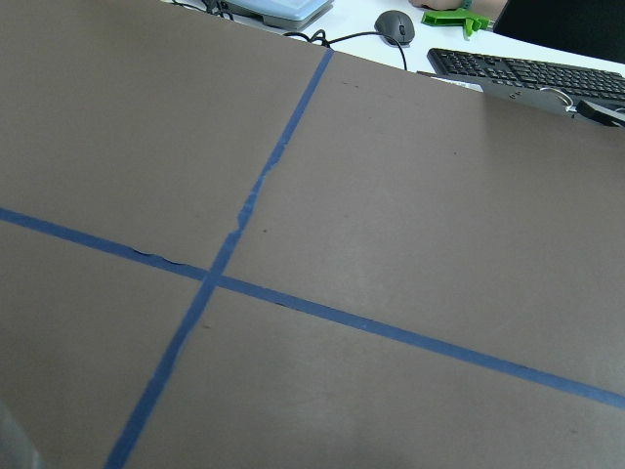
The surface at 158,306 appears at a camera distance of 301 mm.
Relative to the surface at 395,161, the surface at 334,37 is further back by 399 mm.
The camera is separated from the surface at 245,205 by 379 mm.
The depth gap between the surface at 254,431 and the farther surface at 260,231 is 104 mm.
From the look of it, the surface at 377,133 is 490 mm from the camera.
